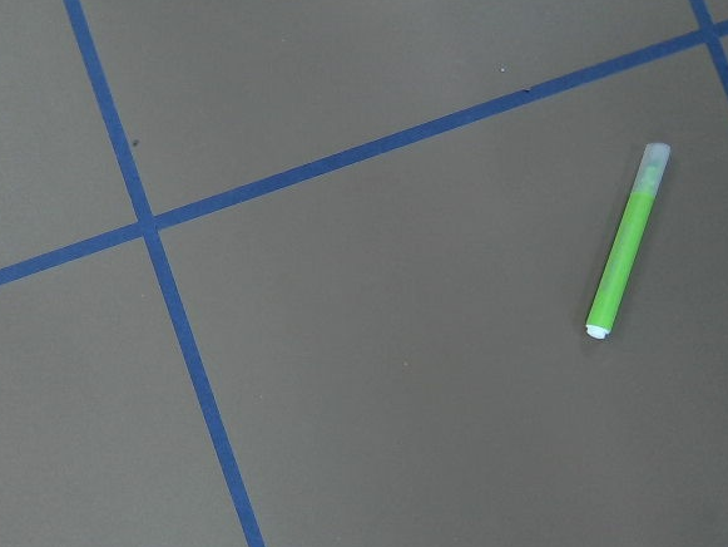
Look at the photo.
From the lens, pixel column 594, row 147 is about 0.394 m away.
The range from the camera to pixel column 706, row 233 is 0.392 m.
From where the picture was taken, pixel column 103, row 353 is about 0.376 m away.
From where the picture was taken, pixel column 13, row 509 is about 0.367 m away.
